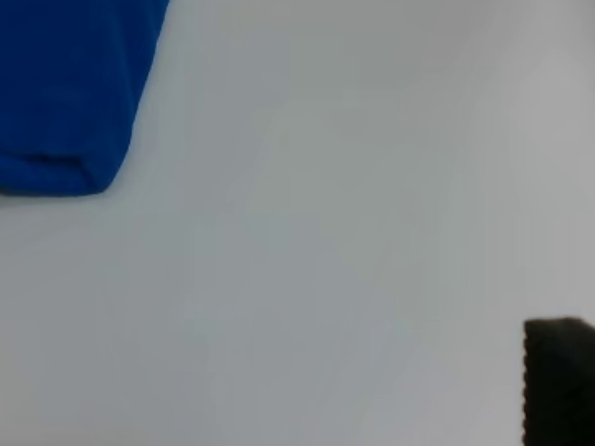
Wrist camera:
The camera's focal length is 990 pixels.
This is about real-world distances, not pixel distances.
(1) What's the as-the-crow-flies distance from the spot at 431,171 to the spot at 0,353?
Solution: A string stretched from the spot at 431,171 to the spot at 0,353 would measure 0.170 m.
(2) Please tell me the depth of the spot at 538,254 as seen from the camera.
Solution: The estimated depth of the spot at 538,254 from the camera is 0.359 m.
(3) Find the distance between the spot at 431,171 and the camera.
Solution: The depth of the spot at 431,171 is 0.381 m.
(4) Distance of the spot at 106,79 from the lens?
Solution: The camera is separated from the spot at 106,79 by 0.373 m.
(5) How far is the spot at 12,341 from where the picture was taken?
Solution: The spot at 12,341 appears at a camera distance of 0.338 m.
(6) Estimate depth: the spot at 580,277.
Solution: The spot at 580,277 is at a depth of 0.353 m.
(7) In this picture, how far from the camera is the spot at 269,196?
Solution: Looking through the camera, the spot at 269,196 is about 0.374 m away.
